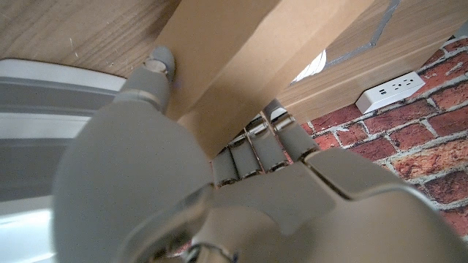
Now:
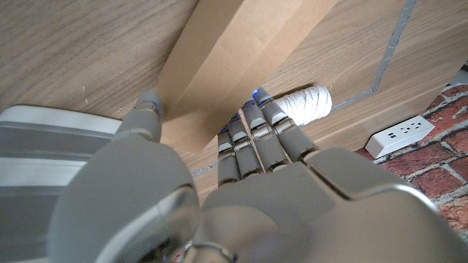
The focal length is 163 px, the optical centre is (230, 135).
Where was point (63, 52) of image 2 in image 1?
out of view
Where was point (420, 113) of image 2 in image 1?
[415, 69]
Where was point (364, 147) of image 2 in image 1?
[354, 103]
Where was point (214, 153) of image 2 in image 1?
hidden
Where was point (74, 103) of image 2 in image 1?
[63, 57]
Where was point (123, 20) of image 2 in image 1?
out of view
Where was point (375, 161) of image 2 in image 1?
[362, 117]
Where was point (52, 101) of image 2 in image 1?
[40, 54]
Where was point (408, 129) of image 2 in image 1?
[399, 86]
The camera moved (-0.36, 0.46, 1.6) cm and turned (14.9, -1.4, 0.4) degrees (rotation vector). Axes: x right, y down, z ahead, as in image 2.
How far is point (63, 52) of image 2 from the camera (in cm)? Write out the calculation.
In image 1: out of view, so can't triangulate
Depth: about 16.4 cm
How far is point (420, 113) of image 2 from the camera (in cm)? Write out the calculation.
In image 1: (415, 69)
Lens distortion: small, but non-square pixels can throw off triangulation
Depth: about 47.3 cm
